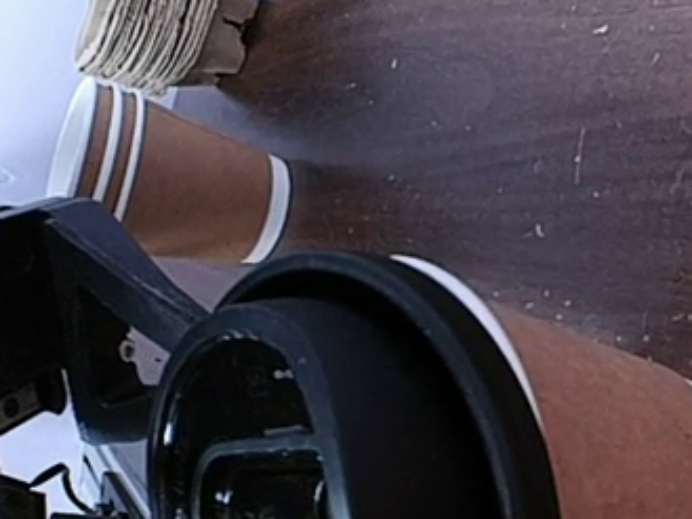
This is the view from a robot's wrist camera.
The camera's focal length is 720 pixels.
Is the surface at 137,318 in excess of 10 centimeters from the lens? Yes
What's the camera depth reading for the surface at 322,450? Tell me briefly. 8.8 centimeters or so.
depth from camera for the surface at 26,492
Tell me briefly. 45.9 centimeters from the camera.
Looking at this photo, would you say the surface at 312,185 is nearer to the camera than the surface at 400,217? No
